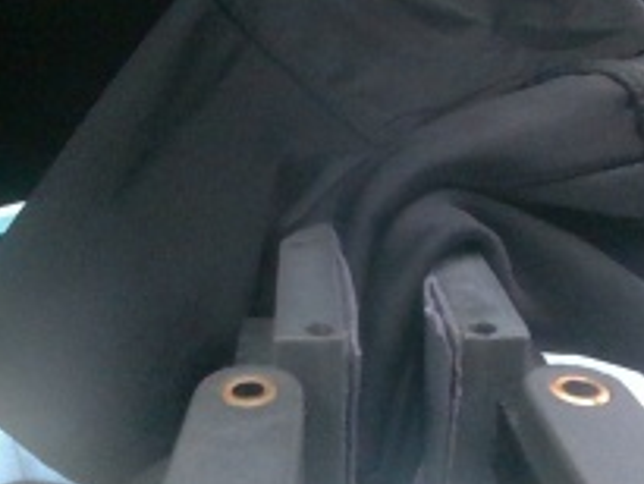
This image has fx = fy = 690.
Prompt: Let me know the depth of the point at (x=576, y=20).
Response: 0.166 m

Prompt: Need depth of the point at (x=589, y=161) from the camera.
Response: 0.123 m

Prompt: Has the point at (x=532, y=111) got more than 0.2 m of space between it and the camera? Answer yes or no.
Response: No

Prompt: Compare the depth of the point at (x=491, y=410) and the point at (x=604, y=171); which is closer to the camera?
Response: The point at (x=491, y=410)

